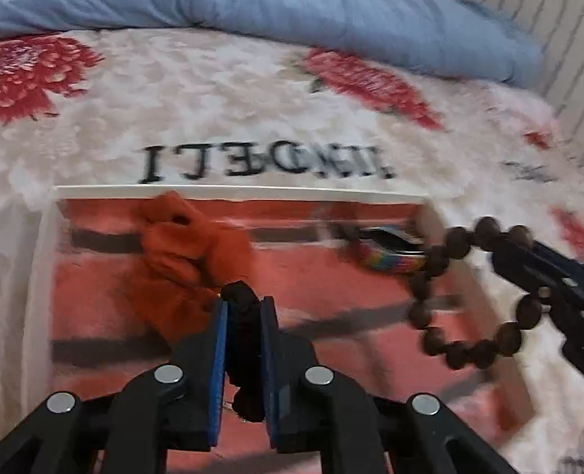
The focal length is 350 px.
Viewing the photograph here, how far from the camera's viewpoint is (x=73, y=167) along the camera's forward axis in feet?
0.79

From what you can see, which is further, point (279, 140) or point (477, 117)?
point (477, 117)

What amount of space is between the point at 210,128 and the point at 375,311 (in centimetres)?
23.0

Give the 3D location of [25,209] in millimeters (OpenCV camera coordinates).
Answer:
(-193, -19, 199)

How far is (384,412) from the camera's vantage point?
0.236ft

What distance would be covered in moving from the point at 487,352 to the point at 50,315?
24.9cm

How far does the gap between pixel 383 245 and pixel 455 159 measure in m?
0.28

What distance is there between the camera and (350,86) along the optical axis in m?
0.52

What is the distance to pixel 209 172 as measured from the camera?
0.29 m

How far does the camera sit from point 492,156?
552mm

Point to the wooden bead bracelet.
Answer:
(469,291)

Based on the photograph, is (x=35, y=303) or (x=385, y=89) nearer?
(x=35, y=303)

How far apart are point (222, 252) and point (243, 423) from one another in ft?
0.33

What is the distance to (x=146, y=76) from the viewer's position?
0.36m

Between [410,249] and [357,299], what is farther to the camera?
[410,249]

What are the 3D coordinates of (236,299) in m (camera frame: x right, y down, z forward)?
(-0.019, 0.022, 0.119)

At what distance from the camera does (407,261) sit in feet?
0.90

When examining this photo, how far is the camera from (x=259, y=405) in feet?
0.33
